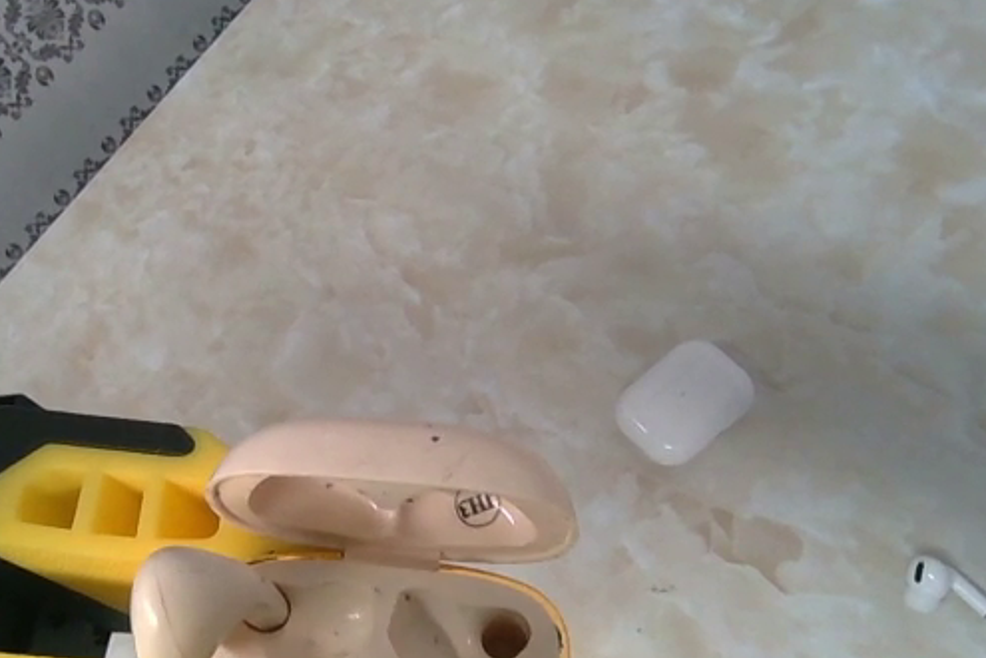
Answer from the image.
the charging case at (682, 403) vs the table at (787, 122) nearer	The charging case
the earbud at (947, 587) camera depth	30.8 cm
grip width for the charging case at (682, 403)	5.9 cm
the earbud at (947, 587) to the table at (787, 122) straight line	25.2 cm
